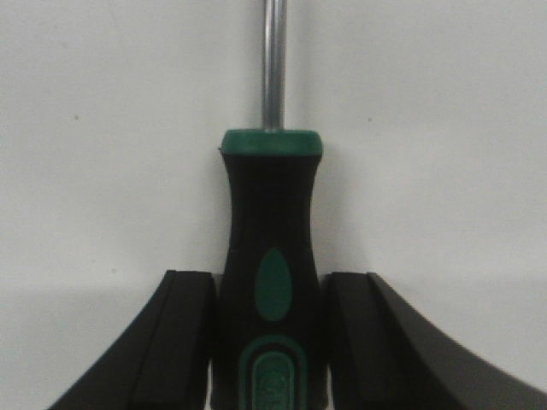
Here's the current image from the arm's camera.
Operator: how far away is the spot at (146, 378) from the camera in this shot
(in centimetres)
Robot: Approximately 7.1cm.
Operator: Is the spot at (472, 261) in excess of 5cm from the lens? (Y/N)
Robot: Y
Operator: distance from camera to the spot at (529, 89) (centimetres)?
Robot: 11.1cm from the camera.
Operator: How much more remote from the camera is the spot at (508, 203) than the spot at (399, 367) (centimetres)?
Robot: Roughly 4.0cm.
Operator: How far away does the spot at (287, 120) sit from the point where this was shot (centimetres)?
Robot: Around 11.1cm.
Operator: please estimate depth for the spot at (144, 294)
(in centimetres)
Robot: 12.0cm.
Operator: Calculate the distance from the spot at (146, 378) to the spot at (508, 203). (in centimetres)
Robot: I'd say 10.3cm.
